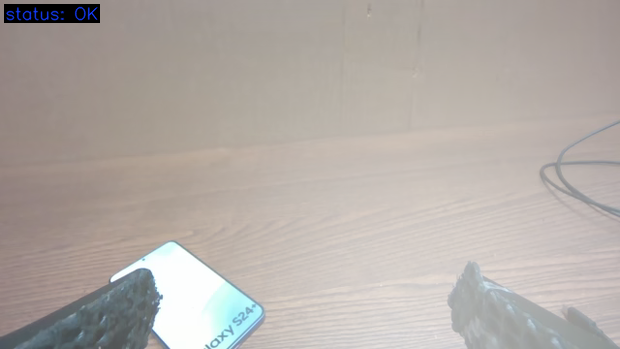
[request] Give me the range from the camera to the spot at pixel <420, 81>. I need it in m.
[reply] Around 0.615 meters
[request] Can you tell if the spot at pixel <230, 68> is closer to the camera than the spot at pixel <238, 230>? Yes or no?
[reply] No
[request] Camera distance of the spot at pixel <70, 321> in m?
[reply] Around 0.063 meters
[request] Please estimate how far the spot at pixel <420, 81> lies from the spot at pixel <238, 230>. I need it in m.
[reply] Around 0.456 meters
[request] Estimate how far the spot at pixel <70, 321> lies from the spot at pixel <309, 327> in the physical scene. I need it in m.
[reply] Around 0.234 meters
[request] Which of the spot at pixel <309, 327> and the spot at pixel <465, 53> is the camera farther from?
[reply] The spot at pixel <465, 53>
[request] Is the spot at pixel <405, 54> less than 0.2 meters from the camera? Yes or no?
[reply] No
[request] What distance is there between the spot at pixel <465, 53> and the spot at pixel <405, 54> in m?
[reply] Around 0.123 meters
